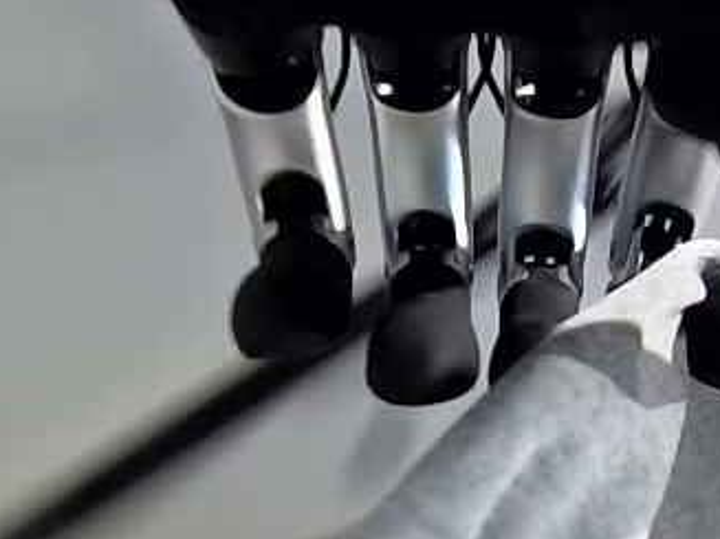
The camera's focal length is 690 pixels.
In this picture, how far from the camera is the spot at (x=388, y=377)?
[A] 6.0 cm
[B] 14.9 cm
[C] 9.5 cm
[B] 14.9 cm
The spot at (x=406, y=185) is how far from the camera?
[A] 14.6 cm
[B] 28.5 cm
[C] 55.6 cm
[A] 14.6 cm
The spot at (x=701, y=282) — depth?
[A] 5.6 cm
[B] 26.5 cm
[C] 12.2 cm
[C] 12.2 cm
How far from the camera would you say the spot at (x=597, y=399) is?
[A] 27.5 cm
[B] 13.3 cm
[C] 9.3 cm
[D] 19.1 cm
[B] 13.3 cm
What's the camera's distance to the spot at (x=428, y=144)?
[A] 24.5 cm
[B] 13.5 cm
[B] 13.5 cm
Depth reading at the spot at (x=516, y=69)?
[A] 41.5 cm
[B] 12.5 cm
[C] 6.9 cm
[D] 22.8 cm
[B] 12.5 cm
